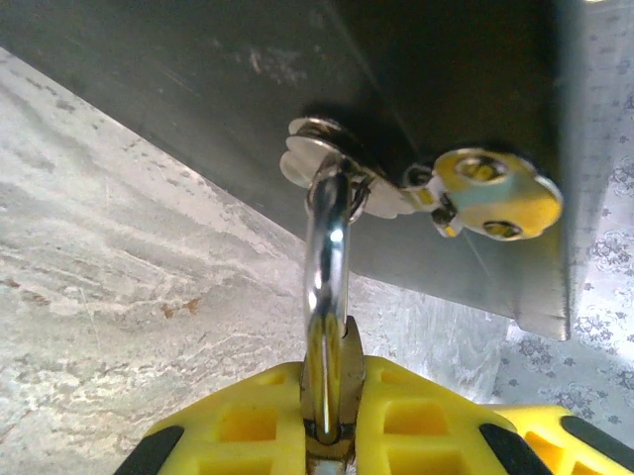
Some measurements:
Depth reading at the metal hasp located at <332, 168> (cm)?
6.4 centimetres.
What depth does the camera see the padlock located at <326, 287> at (cm)?
6.3 centimetres.
Estimate how far from the lens pixel <111, 174> is. Report lengths in cm.
8.6 centimetres.
Would you say pixel <517, 351> is behind pixel <223, 244>, depth-wise, from the camera's view? Reply YES or NO.
YES.
how far the padlock located at <326, 287> from the metal hasp located at <332, 168>
Report lengths in cm.
1.9 centimetres.
